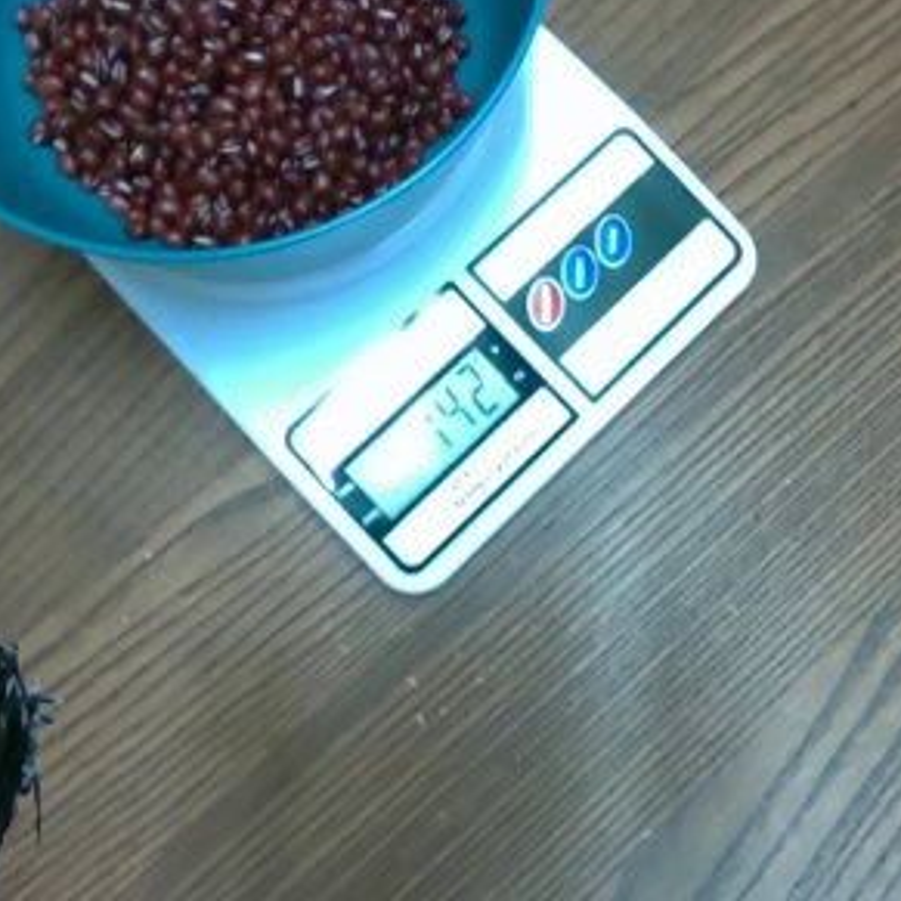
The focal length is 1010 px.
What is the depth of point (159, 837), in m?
0.28
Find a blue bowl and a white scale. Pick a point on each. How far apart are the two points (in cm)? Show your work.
Blue bowl: pixel (193, 1), depth ≈ 28.0 cm
White scale: pixel (512, 391), depth ≈ 29.8 cm
Difference across the image ≈ 14.1 cm
Depth difference = 29.8 - 28.0 = 1.8 cm
Distance = √(difference across the image² + depth difference²) = √(14.1² + 1.8²) = 14.2 cm
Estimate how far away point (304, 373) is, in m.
0.29
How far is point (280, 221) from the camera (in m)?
0.27
